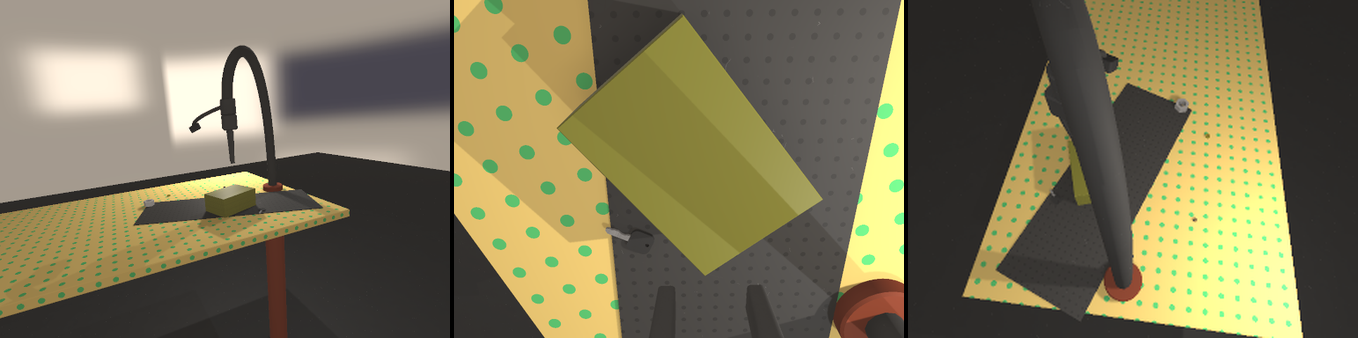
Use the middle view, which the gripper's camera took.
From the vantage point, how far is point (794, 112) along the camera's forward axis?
0.310 metres

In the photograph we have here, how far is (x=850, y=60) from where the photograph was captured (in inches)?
11.54

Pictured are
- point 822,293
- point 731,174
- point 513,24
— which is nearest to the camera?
point 731,174

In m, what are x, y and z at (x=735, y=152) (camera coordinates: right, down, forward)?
(0.039, -0.011, 0.252)

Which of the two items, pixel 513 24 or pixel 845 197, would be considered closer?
pixel 513 24

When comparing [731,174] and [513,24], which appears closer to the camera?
[731,174]

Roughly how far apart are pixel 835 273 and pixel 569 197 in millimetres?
282

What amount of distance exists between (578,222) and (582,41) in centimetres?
16.8

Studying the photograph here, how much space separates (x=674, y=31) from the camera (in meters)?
0.220

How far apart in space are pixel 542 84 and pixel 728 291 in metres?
0.275

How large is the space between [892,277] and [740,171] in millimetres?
251

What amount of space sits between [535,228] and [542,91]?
5.40 inches

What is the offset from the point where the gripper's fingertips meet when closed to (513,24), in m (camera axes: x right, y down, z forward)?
(-0.143, -0.170, 0.122)

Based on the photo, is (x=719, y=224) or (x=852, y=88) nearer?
(x=719, y=224)

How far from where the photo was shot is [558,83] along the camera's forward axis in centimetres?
30.2

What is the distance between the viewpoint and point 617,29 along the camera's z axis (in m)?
0.283

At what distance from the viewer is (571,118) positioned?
0.241m

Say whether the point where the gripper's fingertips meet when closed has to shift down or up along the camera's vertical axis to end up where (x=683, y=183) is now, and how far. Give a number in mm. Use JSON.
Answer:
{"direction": "up", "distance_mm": 48}

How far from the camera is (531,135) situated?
0.320m

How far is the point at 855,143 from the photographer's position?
0.322 metres

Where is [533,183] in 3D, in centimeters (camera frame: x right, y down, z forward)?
(-13.5, 1.3, 33.9)

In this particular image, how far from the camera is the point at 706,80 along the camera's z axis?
0.231 meters

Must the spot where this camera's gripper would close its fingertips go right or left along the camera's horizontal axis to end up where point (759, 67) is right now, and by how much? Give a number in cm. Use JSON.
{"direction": "right", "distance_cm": 5.1}

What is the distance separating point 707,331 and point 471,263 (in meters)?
1.283

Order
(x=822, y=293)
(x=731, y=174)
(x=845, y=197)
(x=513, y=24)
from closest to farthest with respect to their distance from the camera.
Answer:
(x=731, y=174), (x=513, y=24), (x=845, y=197), (x=822, y=293)

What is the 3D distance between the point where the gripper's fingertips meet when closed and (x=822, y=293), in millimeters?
279

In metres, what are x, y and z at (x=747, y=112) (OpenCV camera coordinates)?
(0.045, -0.037, 0.240)
